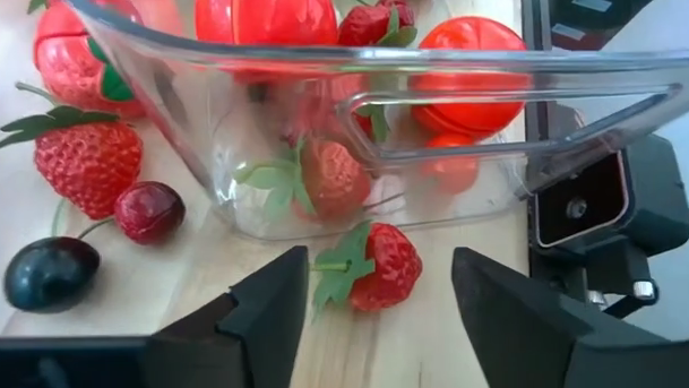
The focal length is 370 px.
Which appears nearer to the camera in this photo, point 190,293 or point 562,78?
point 562,78

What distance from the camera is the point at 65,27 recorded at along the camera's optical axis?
0.131 m

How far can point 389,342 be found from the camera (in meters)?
0.139

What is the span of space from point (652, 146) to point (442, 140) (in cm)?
7.5

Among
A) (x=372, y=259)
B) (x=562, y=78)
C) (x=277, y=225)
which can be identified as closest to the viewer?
(x=562, y=78)

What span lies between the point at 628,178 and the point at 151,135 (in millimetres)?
187

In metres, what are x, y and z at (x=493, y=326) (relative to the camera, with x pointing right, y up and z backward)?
(0.034, -0.030, -0.081)

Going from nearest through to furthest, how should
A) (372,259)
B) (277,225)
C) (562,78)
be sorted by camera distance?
(562,78) → (372,259) → (277,225)

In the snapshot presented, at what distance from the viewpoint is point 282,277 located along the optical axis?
0.082m

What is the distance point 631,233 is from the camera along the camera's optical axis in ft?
0.405

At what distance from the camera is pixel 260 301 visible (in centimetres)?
7.0

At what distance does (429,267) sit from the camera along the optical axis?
0.155 meters

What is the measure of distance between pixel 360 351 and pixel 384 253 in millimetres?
42

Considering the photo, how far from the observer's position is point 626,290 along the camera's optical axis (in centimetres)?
12.8

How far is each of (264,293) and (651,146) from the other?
146 millimetres

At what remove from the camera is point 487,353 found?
0.278 feet

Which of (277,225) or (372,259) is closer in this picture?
(372,259)

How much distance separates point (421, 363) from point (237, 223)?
0.089 metres

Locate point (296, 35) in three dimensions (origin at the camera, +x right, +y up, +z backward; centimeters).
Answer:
(-1.8, 6.0, -13.9)

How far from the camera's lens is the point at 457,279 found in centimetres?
10.2

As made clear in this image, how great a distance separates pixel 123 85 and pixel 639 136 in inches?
7.30

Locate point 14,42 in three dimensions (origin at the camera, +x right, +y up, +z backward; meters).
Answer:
(-0.153, 0.070, -0.170)

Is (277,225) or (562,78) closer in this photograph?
(562,78)
